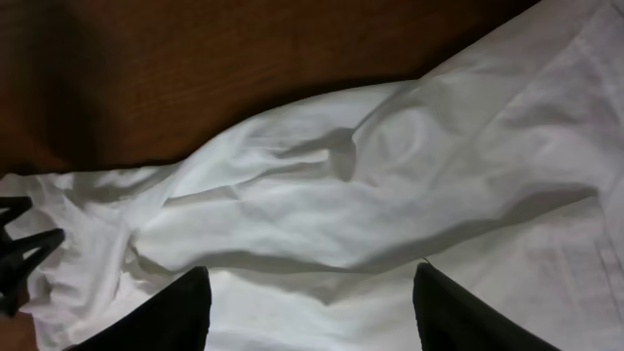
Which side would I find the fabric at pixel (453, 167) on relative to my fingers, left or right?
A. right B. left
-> A
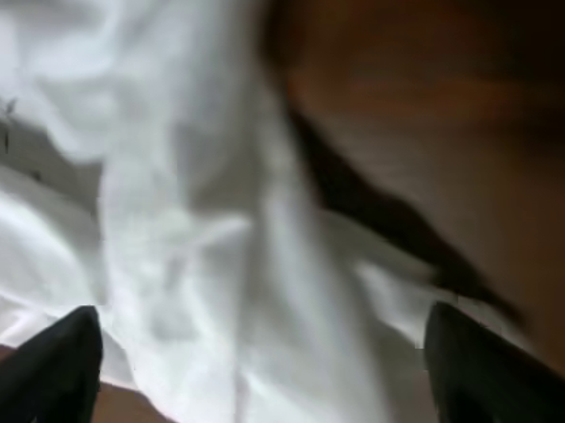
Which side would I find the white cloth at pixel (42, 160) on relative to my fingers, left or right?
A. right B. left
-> B
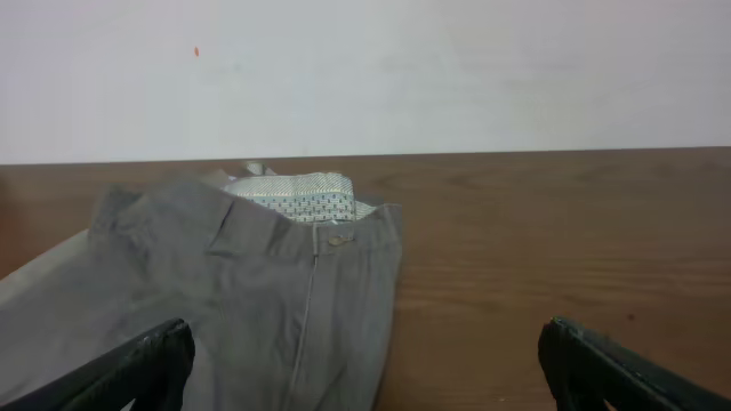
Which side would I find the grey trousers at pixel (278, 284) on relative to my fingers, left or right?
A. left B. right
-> A
